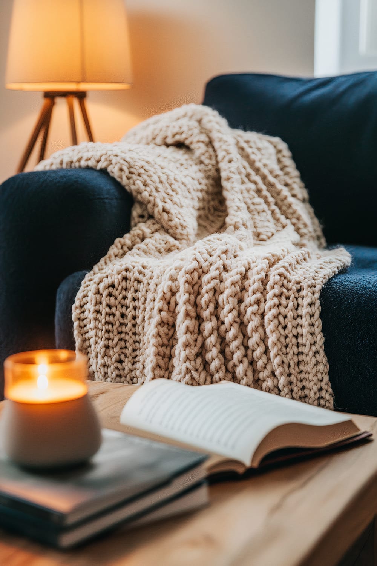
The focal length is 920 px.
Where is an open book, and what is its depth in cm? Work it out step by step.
Position in the image: (234, 423)
Edge pixels: (124, 409), (370, 435)
Size in pixels = √((370 - 124)² + (435 - 409)²) = 247 px
True size ≈ 28.5 cm
Depth = focal length · true size / size in pixels = 920 · 28.5 / 247 = 106.2 cm
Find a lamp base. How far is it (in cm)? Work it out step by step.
Position in the image: (47, 120)
Edge pixels: (17, 172), (84, 92)
Size in pixels = √((84 - 17)² + (172 - 92)²) = 104 px
True size ≈ 27.0 cm
Depth = focal length · true size / size in pixels = 920 · 27.0 / 104 = 238.8 cm
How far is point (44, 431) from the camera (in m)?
0.949
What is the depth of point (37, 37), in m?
2.191
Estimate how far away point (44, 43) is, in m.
2.186
